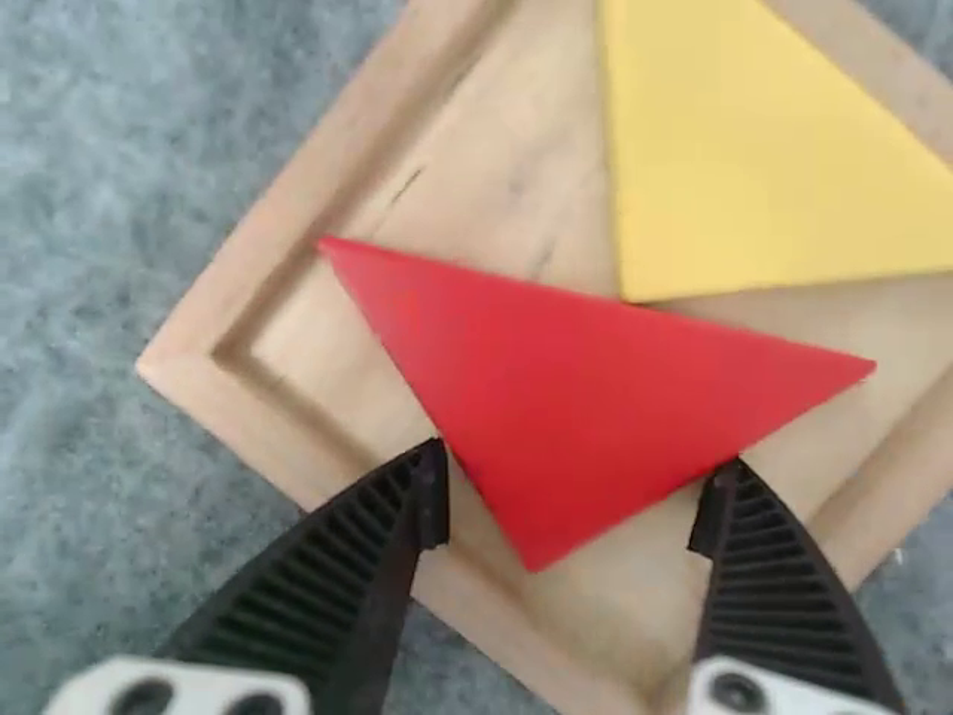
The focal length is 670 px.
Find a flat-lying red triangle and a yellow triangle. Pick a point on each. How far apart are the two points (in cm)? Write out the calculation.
Flat-lying red triangle: at (577, 405), depth ≈ 11.5 cm
Yellow triangle: at (763, 175), depth ≈ 11.0 cm
Difference in the image plane ≈ 4.8 cm
Depth difference = 11.5 − 11.0 = 0.5 cm
Distance = √(difference in the image plane² + depth difference²) = √(4.8² + 0.5²) = 4.8 cm
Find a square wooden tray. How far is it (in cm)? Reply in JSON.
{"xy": [457, 149], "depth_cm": 11.9}
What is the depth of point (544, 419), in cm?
11.6
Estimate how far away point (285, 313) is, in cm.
12.2
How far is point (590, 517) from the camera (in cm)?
11.8
